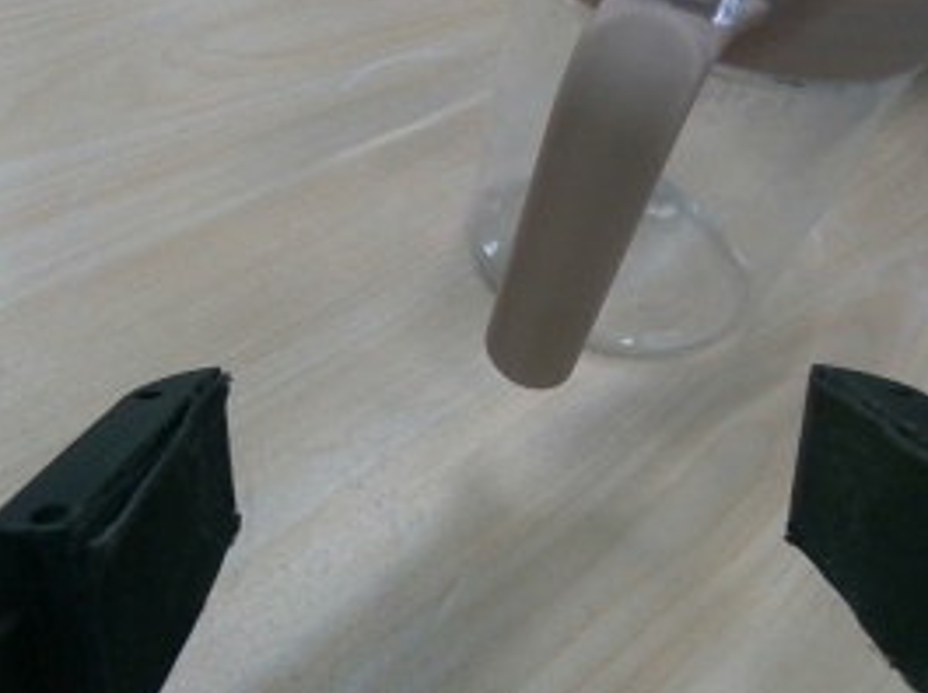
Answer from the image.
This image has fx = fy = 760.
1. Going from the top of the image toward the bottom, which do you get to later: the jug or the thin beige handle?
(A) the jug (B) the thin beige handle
A
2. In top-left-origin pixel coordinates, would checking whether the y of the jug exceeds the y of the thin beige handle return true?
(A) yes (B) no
A
